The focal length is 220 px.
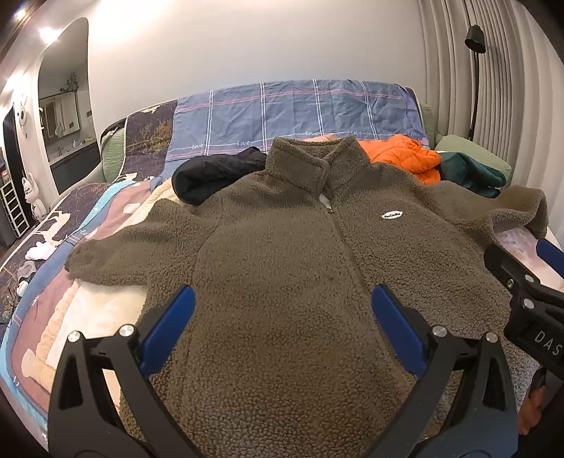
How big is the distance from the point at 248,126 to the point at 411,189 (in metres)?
0.937

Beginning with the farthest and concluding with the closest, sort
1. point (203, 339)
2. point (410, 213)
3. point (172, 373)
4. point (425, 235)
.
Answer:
point (410, 213) > point (425, 235) > point (203, 339) > point (172, 373)

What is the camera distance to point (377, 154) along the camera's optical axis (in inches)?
19.33

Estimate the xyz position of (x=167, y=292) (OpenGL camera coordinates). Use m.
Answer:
(-0.138, -0.081, -0.229)

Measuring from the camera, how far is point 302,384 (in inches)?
5.50

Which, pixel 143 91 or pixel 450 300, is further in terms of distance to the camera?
pixel 143 91

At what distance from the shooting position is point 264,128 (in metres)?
1.077

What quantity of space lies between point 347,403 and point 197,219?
341 mm

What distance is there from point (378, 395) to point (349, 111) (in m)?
1.266

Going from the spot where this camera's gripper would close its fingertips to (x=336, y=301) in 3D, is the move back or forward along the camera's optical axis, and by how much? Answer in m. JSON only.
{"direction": "forward", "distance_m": 0.091}

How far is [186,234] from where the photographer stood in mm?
328

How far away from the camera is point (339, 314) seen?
202 millimetres

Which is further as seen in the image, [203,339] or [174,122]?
[174,122]

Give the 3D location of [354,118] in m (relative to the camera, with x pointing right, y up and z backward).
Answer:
(0.413, 0.605, -1.063)

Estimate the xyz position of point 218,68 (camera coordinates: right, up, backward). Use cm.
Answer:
(-40.6, 102.4, -109.5)

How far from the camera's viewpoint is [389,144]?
527 mm

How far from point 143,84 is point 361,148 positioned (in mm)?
1603

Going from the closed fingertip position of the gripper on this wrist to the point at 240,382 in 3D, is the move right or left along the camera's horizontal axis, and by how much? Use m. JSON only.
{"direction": "left", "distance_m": 0.033}

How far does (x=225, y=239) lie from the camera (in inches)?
13.00

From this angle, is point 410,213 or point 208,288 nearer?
point 208,288

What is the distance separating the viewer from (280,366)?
0.158 metres

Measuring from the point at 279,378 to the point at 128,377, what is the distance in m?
0.141

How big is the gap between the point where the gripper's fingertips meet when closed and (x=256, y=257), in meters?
0.170

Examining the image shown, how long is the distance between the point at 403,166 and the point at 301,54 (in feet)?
3.767

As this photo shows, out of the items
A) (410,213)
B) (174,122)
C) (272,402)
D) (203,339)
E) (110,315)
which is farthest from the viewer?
(174,122)

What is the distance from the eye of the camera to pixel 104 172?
3.790 ft

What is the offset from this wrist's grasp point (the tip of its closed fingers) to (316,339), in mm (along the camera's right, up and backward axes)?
(34, -71, -50)
